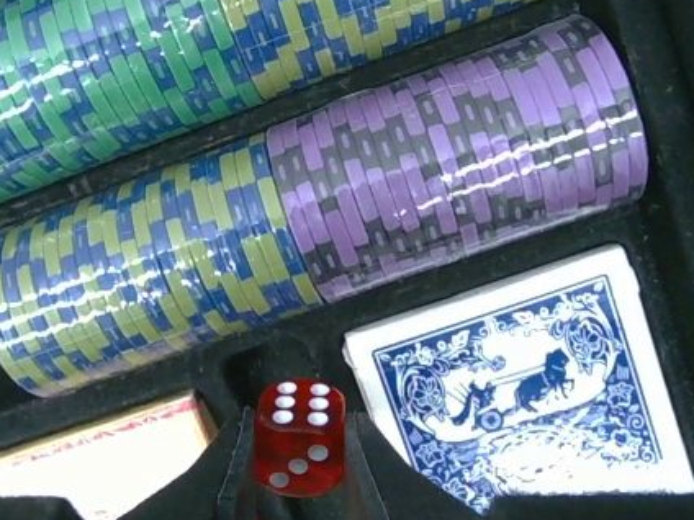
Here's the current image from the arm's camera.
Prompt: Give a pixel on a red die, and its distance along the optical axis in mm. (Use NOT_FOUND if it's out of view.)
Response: <300, 430>, 125 millimetres

